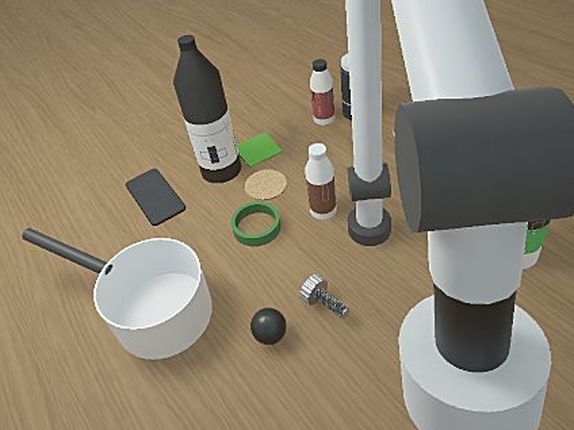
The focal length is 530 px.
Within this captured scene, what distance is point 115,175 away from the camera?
3.772 feet

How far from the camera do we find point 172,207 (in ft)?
3.440

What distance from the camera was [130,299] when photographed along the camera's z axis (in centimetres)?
91.4

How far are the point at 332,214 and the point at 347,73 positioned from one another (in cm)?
31.3

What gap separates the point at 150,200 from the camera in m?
1.069

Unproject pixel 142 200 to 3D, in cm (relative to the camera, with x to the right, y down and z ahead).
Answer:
(-29.7, -2.9, 107.2)

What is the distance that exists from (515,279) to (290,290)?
2.141 feet

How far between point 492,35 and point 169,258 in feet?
2.448

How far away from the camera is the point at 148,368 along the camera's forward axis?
82.7 centimetres

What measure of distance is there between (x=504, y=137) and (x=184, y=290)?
77.2cm

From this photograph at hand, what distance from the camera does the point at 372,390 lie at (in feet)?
2.521

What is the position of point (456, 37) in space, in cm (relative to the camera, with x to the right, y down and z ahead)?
(7.8, -8.2, 24.0)

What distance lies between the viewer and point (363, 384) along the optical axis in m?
0.775

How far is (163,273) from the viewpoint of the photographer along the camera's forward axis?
94.1 centimetres

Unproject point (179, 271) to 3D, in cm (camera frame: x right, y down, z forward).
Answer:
(-19.1, 9.9, 93.4)

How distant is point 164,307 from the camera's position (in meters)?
0.895
